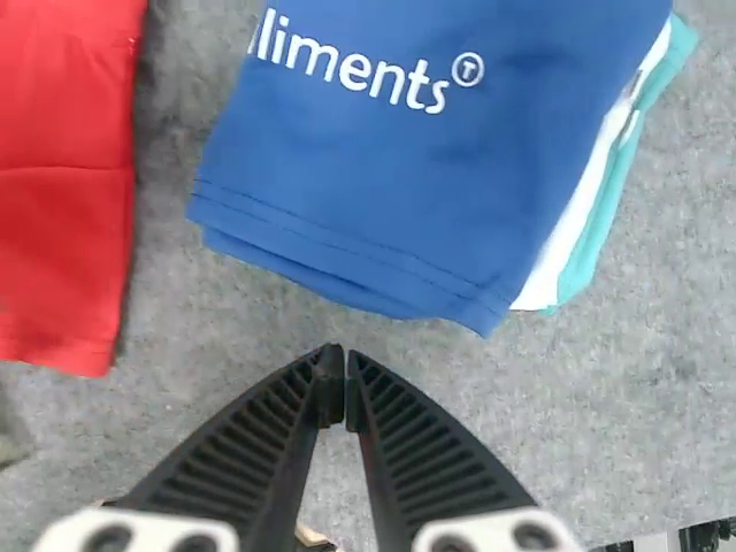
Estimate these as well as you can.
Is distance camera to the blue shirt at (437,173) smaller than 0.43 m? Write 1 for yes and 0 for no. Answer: 1
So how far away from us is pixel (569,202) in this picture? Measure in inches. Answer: Approx. 8.1 in
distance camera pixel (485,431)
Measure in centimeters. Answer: Approx. 28.8 cm
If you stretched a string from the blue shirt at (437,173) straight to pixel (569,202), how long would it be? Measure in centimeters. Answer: Approx. 5.4 cm
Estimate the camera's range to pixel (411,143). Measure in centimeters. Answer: Approx. 20.6 cm
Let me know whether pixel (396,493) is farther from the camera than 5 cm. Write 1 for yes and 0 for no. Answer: 1
